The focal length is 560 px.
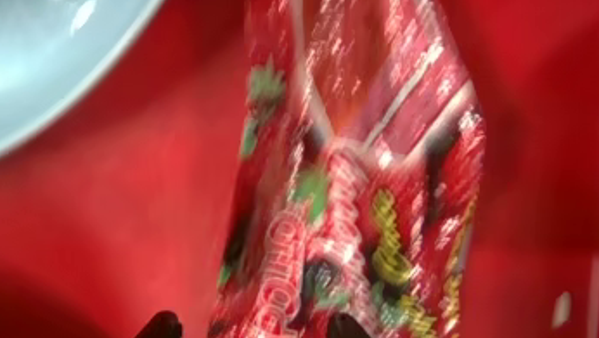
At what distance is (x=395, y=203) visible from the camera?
10.6cm

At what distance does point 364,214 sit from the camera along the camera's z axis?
0.107m

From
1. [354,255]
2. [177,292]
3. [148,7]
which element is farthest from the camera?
[177,292]

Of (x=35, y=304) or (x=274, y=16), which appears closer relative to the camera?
(x=274, y=16)

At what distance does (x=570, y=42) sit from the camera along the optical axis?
102mm

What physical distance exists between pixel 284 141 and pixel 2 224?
2.98 inches

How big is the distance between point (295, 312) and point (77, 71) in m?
0.063

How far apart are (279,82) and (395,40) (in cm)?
2.2

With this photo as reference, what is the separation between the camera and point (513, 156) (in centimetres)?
11.0

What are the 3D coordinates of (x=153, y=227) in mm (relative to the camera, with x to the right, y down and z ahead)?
(-33, 13, 126)

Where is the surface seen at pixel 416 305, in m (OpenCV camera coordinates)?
(0.022, 0.026, 0.113)

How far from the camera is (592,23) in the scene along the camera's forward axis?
0.101m

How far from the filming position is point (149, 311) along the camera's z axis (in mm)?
133

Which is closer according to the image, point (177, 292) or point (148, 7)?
point (148, 7)

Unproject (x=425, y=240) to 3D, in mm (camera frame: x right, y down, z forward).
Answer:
(23, 13, 108)

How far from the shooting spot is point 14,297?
13.7 centimetres

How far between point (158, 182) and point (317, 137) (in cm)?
4.0

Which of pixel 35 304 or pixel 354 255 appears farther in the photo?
pixel 35 304

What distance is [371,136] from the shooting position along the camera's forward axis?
4.06 inches

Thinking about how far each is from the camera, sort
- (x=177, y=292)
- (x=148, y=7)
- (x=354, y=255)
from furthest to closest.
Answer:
(x=177, y=292) → (x=354, y=255) → (x=148, y=7)

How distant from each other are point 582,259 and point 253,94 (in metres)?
0.071

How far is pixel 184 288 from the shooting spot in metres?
0.130

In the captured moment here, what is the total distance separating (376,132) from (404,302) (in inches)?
1.34
